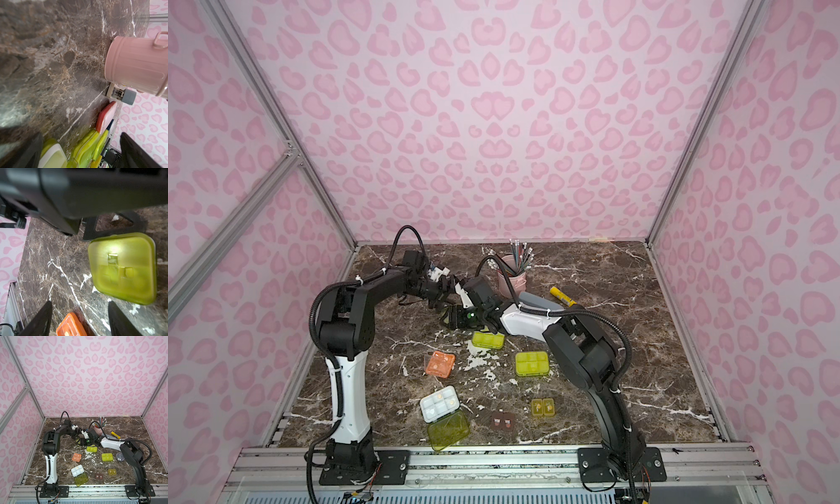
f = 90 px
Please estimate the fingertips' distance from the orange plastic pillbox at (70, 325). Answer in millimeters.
Around 107 millimeters to the orange plastic pillbox at (70, 325).
